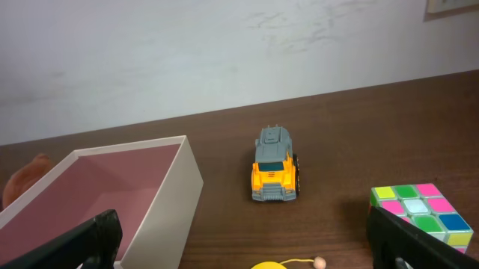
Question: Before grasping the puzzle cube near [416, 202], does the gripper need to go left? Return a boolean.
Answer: False

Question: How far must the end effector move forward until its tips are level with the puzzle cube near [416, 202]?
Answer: Around 104 millimetres forward.

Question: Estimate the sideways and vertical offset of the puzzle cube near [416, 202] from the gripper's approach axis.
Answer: It's 164 millimetres right and 78 millimetres down.

